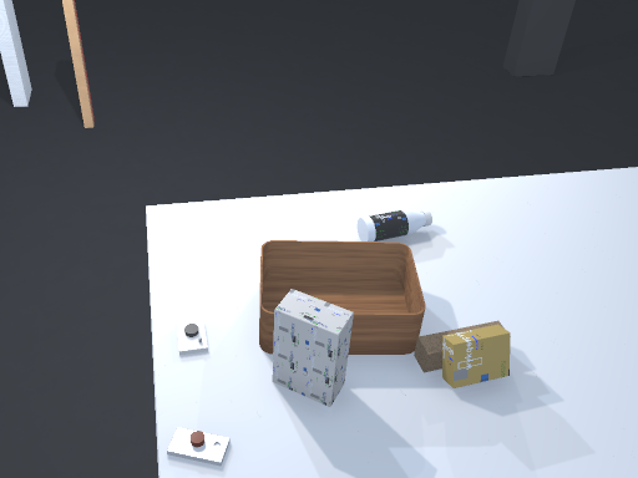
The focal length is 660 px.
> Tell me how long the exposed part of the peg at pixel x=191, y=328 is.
8 mm.
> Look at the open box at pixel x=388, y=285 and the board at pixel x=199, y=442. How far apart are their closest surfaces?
164 mm.
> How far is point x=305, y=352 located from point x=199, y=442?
179 mm.
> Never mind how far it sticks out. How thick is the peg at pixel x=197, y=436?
19 mm.
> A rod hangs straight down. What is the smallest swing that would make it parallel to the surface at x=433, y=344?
90°.
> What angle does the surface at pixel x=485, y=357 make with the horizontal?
67°.
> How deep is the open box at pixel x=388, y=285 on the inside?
83 mm.
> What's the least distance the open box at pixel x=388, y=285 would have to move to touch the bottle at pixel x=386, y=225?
88 mm.
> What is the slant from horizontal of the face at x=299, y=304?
0°.
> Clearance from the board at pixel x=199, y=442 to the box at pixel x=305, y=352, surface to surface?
115 mm.
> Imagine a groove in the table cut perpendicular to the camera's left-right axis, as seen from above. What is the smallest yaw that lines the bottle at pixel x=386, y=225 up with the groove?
65°.
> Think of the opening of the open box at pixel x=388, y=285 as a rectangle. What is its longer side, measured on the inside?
242 mm.
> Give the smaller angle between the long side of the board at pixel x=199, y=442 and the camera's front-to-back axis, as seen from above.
81°.
